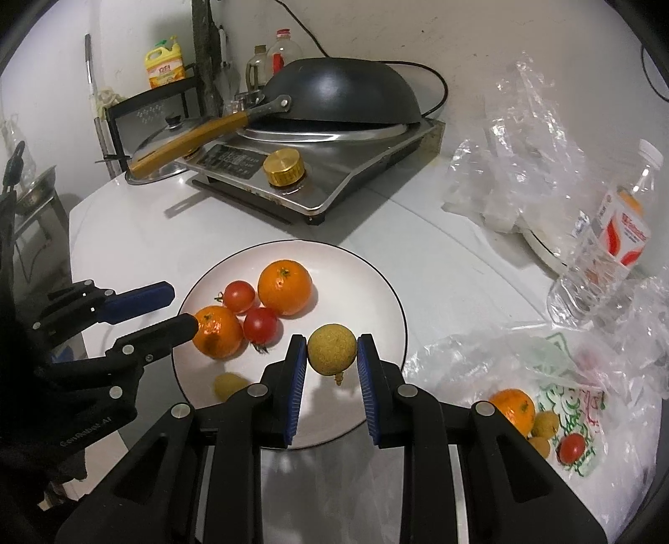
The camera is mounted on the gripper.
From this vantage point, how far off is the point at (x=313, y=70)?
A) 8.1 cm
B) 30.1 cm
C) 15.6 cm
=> B) 30.1 cm
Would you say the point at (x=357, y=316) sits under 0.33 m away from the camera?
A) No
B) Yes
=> B) Yes
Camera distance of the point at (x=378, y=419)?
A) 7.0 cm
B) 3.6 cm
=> A) 7.0 cm
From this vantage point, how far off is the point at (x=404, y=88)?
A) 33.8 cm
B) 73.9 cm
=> A) 33.8 cm
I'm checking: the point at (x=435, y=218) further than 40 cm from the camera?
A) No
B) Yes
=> A) No
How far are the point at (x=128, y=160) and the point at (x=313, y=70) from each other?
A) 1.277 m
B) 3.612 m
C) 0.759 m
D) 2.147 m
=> C) 0.759 m
